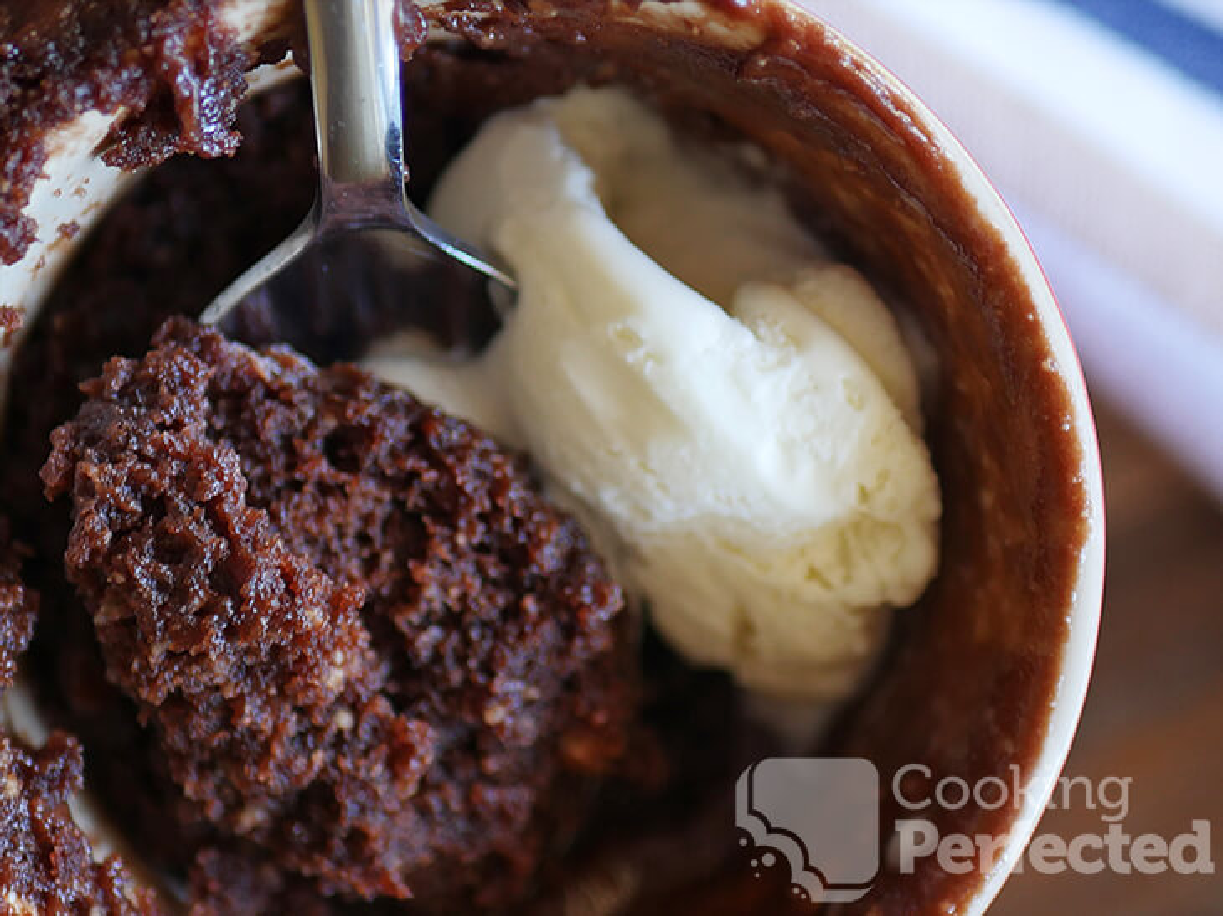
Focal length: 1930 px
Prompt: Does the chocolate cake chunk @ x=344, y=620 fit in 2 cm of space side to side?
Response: No.

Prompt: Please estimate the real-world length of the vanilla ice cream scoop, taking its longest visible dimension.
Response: 4.7 cm.

